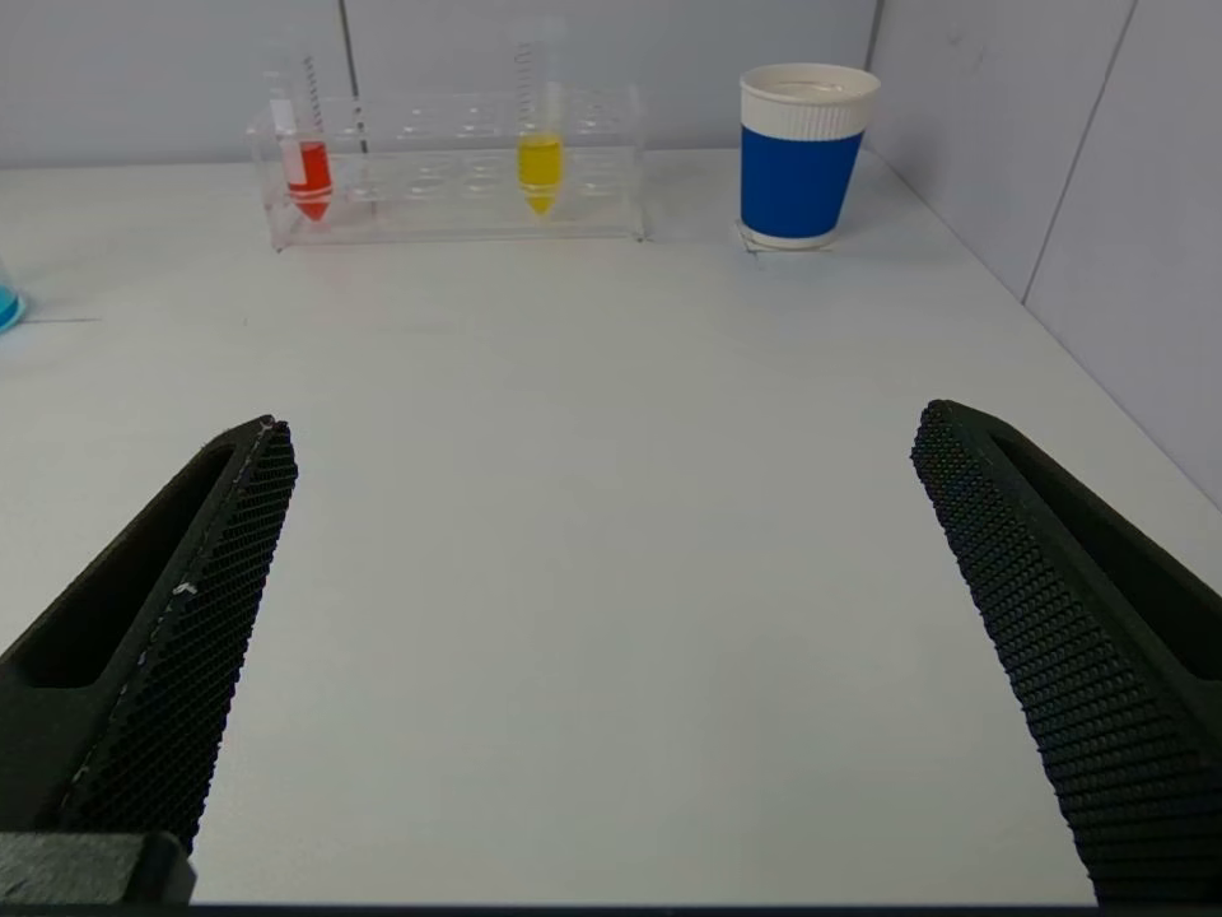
Compute the real length of the cup located at <803, 110>. Measure in cm. Roughly is fine. Leave out the unit.
11
Determine whether the cup located at <803, 110> is wider than 4cm.
yes
